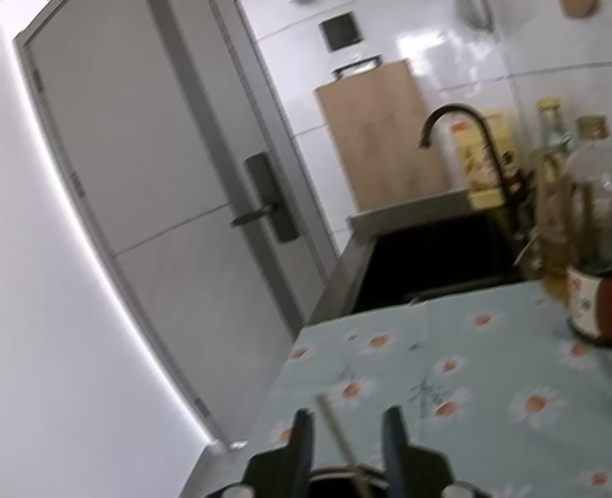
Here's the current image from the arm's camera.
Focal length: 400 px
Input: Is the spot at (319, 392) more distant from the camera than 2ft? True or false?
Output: False
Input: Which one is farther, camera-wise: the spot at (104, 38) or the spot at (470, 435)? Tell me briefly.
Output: The spot at (104, 38), by depth.
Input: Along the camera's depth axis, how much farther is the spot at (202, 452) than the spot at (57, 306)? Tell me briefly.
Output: Approximately 1.4ft.
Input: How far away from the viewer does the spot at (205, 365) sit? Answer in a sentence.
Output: Its depth is about 5.1ft.
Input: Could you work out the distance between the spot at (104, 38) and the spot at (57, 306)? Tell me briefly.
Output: Straight line: 3.2ft.
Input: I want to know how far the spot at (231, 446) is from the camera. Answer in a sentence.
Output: The depth is 5.6ft.
